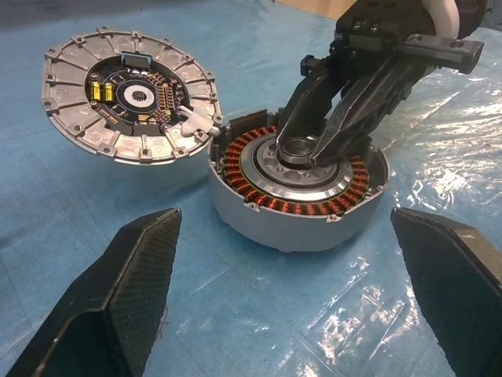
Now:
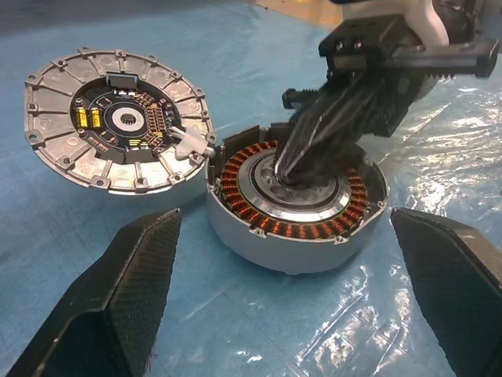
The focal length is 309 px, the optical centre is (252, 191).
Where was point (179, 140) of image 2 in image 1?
[186, 118]
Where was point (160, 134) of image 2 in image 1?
[168, 112]
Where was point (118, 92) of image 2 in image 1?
[131, 70]
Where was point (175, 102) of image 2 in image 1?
[185, 83]
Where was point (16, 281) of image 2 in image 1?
[33, 254]
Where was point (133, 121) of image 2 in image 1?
[144, 98]
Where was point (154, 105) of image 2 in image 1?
[165, 85]
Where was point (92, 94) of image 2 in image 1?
[106, 71]
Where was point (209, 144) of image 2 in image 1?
[214, 124]
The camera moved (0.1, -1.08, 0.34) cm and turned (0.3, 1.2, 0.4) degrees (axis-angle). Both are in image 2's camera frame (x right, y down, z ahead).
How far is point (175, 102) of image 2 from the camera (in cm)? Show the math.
Same point in image 1: (185, 83)
Lens distortion: small
Without the rotation = (185, 83) rotated by (-0.3, -1.2, -0.4) degrees = (178, 85)
Disparity in y = 85 − 102 = -17 px
Pixels from centre = 85 − 191 = -106 px
Depth = (focal length × move down − pixels from centre × move ahead) / disparity = (309 × (-1.08) − (-106) × 0.34) / (-17) = (-333.72 − (-36.04)) / (-17) = -297.68 / (-17) = 17.5 cm
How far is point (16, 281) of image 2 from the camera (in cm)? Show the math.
Same point in image 1: (33, 254)
Lens distortion: small
Without the rotation = (33, 254) rotated by (-0.3, -1.2, -0.4) degrees = (23, 258)
Disparity in y = 258 − 281 = -23 px
Pixels from centre = 258 − 191 = 67 px
Depth = (focal length × move down − pixels from centre × move ahead) / disparity = (309 × (-1.08) − 67 × 0.34) / (-23) = (-333.72 − 22.78) / (-23) = -356.5 / (-23) = 15.5 cm
